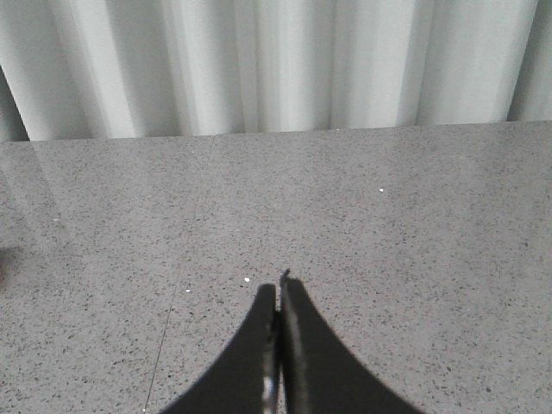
Q: What's the depth of the spot at (76, 387) in this frame, in millimetres?
A: about 311 mm
Q: If you stretched a string from the spot at (472, 392) straight to the spot at (76, 387), how long would it be, in millimetres?
A: about 282 mm
Q: Estimate how far from the lens the spot at (310, 158) is. Answer in millimetres.
A: about 576 mm
Q: Identify the one closer to the camera: the spot at (472, 392) or the spot at (334, 376).
A: the spot at (334, 376)
Q: What is the direct line distance between the spot at (482, 379) and the spot at (521, 286), in millimetres?
A: about 110 mm
